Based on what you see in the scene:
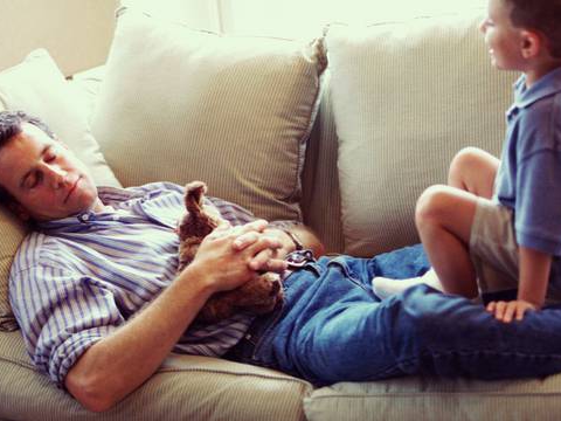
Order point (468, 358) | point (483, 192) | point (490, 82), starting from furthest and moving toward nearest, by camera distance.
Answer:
point (490, 82), point (483, 192), point (468, 358)

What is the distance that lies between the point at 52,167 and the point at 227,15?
4.55 ft

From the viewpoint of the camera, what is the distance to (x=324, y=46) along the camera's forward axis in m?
2.06

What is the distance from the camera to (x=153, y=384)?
4.94ft

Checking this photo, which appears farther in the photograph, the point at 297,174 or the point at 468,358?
the point at 297,174

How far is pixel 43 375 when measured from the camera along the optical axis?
62.0 inches

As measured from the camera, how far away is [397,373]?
143 centimetres

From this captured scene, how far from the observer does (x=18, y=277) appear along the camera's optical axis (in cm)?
163

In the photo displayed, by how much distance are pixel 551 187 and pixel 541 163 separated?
1.6 inches

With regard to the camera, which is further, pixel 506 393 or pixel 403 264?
pixel 403 264

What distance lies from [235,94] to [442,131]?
50 cm

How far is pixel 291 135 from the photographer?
2010 mm

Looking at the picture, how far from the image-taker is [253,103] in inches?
78.6

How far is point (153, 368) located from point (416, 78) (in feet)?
2.96

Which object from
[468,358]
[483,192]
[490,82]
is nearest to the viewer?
[468,358]

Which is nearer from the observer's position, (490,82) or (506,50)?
(506,50)

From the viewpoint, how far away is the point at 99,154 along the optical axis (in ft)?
6.71

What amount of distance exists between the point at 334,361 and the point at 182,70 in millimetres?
902

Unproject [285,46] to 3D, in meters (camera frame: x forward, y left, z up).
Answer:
(2.04, -0.01, 0.40)

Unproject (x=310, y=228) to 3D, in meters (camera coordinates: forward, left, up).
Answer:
(2.11, -0.08, -0.05)

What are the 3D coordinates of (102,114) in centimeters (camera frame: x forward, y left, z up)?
(212, 46, 25)

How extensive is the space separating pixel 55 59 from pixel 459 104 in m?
1.61

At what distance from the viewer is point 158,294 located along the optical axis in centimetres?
165
